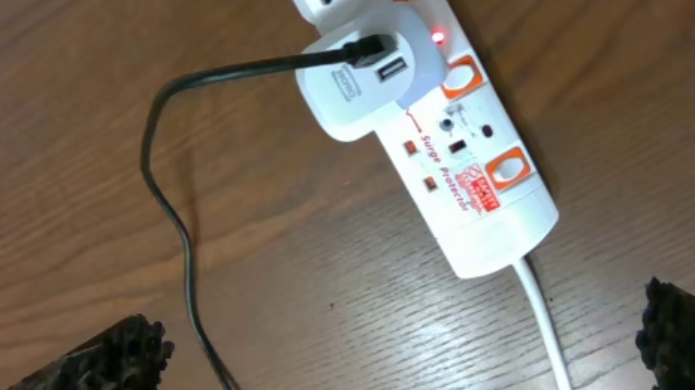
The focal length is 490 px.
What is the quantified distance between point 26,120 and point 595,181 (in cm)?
37.2

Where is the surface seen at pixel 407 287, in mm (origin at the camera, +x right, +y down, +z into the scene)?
(38, 58, 308)

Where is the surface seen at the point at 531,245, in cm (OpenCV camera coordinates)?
(9.9, 2.7, 25.5)

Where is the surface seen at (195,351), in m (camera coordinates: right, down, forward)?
(-0.108, 0.112, 0.364)

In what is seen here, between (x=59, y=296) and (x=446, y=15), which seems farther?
(x=59, y=296)

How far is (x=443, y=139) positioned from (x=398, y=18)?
69 mm

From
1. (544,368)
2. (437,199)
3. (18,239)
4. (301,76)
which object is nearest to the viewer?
(301,76)

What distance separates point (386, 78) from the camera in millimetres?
217

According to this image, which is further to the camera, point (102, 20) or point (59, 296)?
point (59, 296)

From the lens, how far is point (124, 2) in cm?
30.3

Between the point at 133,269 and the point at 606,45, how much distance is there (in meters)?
0.336

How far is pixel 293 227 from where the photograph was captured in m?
0.316

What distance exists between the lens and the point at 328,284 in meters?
0.321

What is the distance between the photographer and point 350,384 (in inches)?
13.31

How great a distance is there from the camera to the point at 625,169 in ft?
0.839

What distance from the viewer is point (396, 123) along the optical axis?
255 millimetres

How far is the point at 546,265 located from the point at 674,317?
208 mm

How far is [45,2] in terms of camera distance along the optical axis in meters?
0.317

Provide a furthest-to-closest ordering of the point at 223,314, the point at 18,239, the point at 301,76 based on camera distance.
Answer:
the point at 18,239 → the point at 223,314 → the point at 301,76

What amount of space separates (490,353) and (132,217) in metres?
0.256

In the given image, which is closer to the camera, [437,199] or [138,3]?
[437,199]

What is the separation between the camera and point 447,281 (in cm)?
30.0

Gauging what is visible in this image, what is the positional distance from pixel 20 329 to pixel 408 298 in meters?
0.309
